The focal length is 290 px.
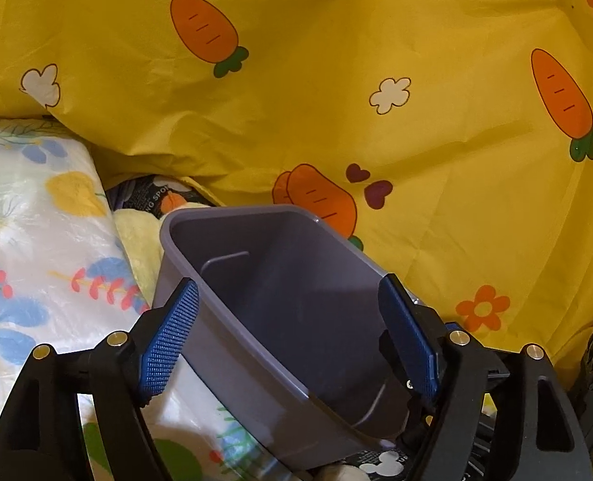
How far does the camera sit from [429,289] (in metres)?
0.41

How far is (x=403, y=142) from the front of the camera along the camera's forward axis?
0.37 m

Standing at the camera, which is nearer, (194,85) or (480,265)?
(480,265)

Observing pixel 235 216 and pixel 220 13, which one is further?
pixel 220 13

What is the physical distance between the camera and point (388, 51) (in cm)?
35.6

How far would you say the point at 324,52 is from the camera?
40.7 centimetres

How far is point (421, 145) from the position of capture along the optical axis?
36.2 centimetres

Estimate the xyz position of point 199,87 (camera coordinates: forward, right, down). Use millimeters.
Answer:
(401, -157, -244)

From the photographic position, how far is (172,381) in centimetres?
18.2

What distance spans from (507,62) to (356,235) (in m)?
0.36

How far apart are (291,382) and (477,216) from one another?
0.35 meters

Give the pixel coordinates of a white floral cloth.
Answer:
(7,214)

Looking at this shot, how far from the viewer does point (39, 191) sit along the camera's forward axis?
202 millimetres

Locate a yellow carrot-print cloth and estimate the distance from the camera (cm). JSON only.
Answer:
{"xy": [340, 72], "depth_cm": 40.3}

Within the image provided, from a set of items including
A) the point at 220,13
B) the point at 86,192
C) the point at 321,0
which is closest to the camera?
the point at 86,192

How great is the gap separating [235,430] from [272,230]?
9.15 inches

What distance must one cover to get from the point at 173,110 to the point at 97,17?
0.21 metres

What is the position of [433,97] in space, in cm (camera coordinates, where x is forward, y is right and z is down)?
(33.6, 19.4, -19.4)

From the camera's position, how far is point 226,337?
16.7cm
